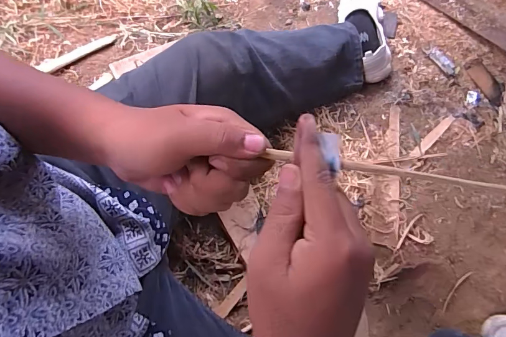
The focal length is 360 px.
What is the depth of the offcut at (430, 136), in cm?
82.7
